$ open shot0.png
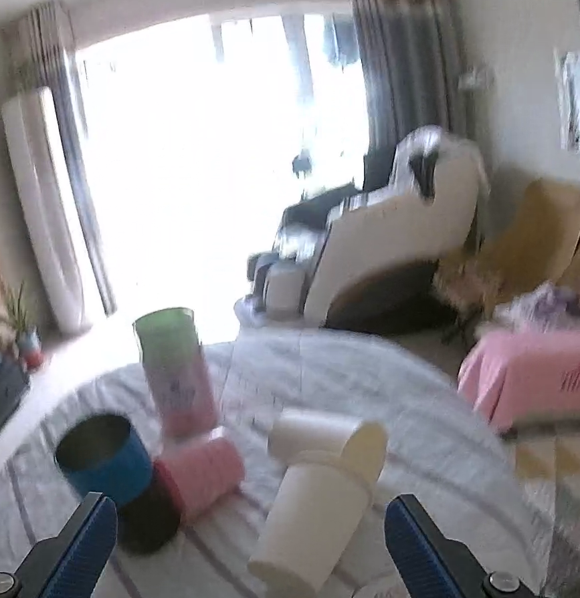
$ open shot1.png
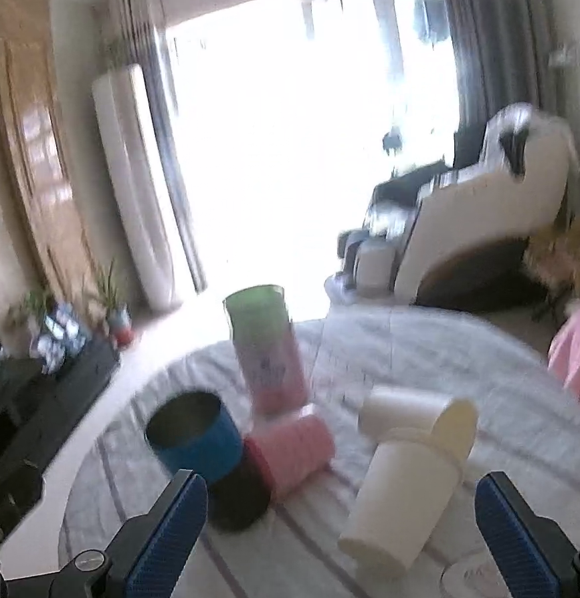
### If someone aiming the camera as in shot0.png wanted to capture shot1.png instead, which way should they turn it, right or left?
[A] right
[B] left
B

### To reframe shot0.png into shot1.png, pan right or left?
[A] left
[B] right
A

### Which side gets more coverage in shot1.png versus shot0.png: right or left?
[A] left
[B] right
A

